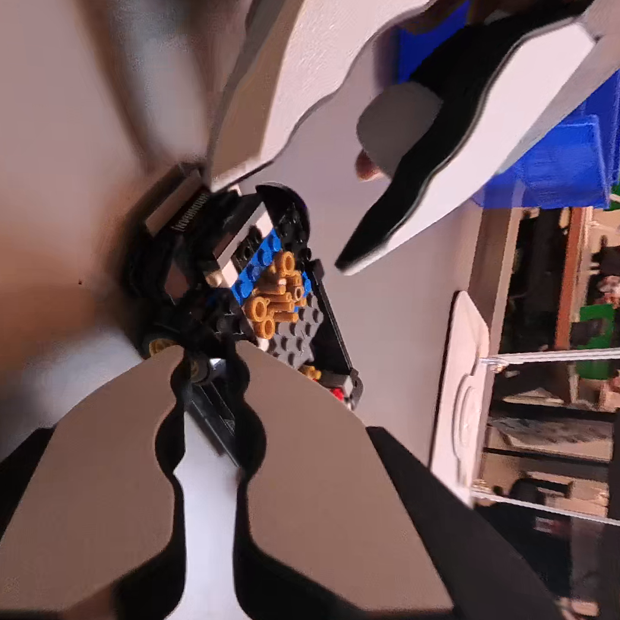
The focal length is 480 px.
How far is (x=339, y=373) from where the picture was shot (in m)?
0.221

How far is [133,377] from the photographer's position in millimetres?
104

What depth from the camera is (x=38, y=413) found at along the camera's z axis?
0.375 ft

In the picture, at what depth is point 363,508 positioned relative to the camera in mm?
77

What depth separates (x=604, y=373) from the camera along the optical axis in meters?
2.280

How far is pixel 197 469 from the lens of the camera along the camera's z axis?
17.0 cm

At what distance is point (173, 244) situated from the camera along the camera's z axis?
0.455 ft

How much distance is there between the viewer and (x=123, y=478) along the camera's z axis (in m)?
0.075

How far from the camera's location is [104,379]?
5.26 inches
